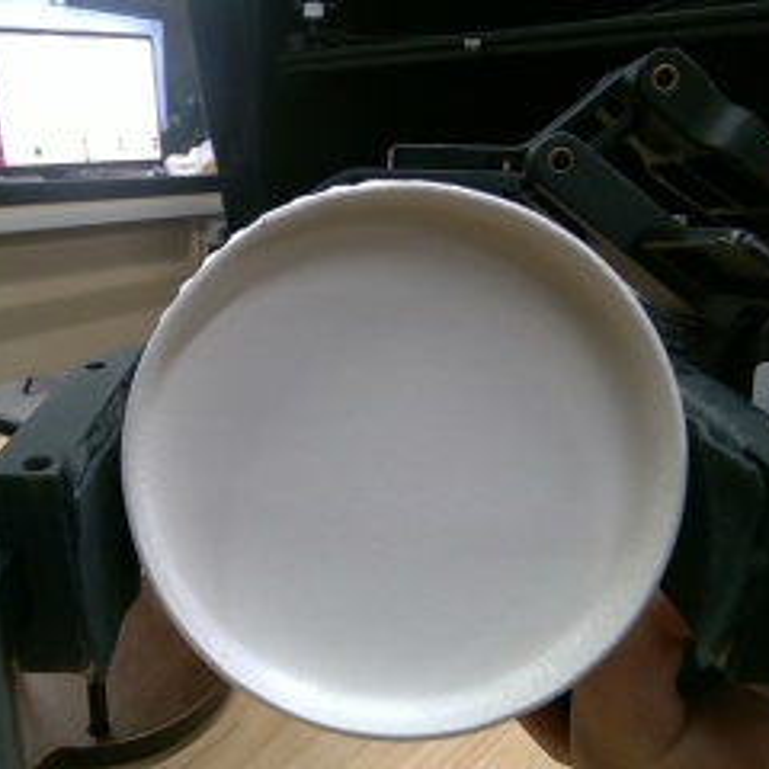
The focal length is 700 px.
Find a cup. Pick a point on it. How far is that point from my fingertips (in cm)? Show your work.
Where the fingertips would meet: at (370, 424), depth ≈ 11.2 cm
Cup: at (405, 446), depth ≈ 8.6 cm
Forward = object depth − fingertip depth = 8.6 − 11.2 = -2.6 cm
Right of the fingertips ≈ 0.2 cm
Down from the fingertips ≈ 0.1 cm
Total distance = √(forward² + right² + down²) = √((-2.6)² + 0.2² + 0.1²) = 2.6 cm
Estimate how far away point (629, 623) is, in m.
0.077
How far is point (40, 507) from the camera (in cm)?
7.3
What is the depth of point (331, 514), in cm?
8.5
